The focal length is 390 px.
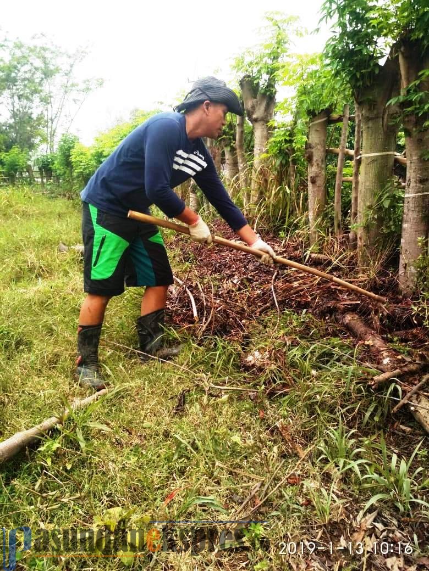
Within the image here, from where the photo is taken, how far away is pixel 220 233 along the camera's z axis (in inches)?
176

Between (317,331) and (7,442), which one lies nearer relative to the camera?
(7,442)

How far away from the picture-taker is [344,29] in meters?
2.50

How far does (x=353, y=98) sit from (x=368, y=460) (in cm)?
247

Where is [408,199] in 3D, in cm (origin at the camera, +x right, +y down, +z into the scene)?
(124, -56, 252)

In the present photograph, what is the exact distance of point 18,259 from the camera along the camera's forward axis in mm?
4453

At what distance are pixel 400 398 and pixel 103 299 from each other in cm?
177

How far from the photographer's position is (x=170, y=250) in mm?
4449

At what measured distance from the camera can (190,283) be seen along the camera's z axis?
3371 millimetres

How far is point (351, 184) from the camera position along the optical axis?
3.84 metres

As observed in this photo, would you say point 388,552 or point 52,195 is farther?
point 52,195

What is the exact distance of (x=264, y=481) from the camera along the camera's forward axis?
65.9 inches

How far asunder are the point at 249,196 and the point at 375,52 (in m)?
2.21

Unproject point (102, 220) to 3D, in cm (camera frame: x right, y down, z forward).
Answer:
(-67, -39, 234)

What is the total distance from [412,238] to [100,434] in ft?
7.24

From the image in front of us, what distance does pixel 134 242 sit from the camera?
2.61 metres

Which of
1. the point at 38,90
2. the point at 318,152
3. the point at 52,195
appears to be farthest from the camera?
the point at 38,90

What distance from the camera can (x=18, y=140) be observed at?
24.7 m

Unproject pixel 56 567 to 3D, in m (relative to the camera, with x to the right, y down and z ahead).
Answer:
(-0.56, 1.00, 1.40)

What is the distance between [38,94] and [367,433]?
29.6 meters

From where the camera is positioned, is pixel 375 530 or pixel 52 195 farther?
pixel 52 195

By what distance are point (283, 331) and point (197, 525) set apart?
1.30 metres

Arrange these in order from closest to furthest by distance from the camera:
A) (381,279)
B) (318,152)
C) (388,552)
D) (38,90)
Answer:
(388,552) → (381,279) → (318,152) → (38,90)
